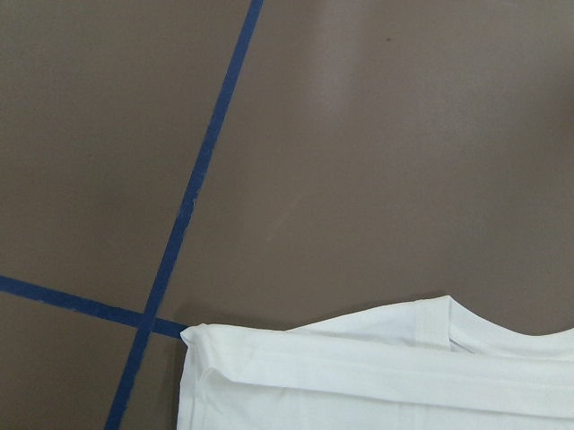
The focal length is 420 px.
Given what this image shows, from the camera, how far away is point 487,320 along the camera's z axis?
325 millimetres

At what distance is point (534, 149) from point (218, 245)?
0.288 metres

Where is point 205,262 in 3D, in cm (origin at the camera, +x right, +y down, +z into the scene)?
(-6.0, 3.3, 30.5)

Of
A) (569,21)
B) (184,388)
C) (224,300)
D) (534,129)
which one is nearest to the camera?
(184,388)

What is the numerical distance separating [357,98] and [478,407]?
25.7 centimetres

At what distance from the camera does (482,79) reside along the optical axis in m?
0.376

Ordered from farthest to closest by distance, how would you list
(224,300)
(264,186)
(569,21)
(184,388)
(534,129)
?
1. (569,21)
2. (534,129)
3. (264,186)
4. (224,300)
5. (184,388)

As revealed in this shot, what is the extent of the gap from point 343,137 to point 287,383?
0.194m

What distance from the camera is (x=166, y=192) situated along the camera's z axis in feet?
1.023

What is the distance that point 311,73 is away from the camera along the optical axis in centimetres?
35.2

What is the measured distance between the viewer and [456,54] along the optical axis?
0.378 m

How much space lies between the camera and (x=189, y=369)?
0.921 ft

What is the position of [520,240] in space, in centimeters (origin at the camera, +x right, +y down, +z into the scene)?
(19.3, 1.9, 34.5)

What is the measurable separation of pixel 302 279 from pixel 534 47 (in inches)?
12.38

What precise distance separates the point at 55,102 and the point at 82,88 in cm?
2.2

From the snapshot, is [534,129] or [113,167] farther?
[534,129]

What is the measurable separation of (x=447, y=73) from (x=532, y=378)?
26.1 cm

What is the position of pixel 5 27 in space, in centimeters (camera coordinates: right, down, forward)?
(-21.8, -14.8, 32.1)

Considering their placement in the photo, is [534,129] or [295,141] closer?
[295,141]

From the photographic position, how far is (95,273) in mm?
292

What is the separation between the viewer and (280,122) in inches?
13.31

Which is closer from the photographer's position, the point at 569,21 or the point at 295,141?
the point at 295,141

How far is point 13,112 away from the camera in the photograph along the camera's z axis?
0.307m
